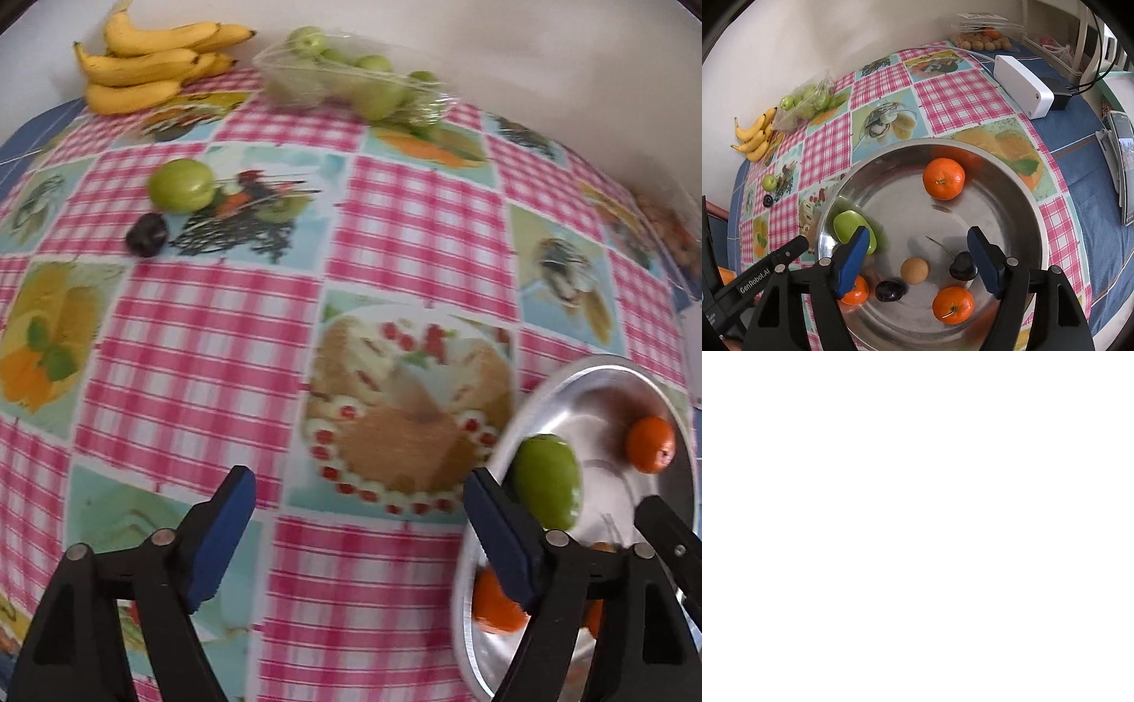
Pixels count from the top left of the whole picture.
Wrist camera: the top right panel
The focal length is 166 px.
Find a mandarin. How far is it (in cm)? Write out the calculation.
Position in the image: (943, 179)
Edges: (922, 174), (964, 183)
Apparent size = √((964 - 922)² + (183 - 174)²) = 43 px
Actual size ≈ 4.0 cm
Depth = focal length × actual size / apparent size = 166 × 4.0 / 43 = 15.4 cm
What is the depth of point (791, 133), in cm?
32.3
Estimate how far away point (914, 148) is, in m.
0.168
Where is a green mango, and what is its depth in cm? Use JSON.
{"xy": [849, 224], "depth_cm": 15.4}
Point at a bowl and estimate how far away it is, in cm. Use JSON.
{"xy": [1020, 186], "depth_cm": 12.3}
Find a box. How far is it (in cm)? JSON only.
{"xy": [1023, 86], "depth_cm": 15.9}
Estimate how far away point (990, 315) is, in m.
0.111
